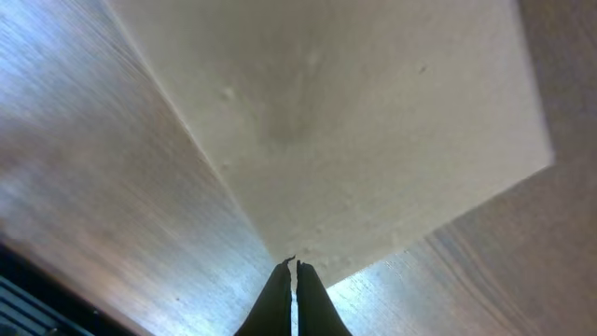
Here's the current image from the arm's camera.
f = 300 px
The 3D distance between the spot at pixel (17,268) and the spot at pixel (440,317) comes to forty-four centimetres.
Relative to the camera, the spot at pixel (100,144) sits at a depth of twenty-six centimetres.
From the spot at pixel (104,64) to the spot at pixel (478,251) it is thirty-six centimetres.
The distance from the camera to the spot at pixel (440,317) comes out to thirty-one centimetres.
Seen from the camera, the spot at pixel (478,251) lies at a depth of twenty-eight centimetres.
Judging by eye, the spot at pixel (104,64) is twenty-four centimetres from the camera.
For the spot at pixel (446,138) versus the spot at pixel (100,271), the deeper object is the spot at pixel (100,271).
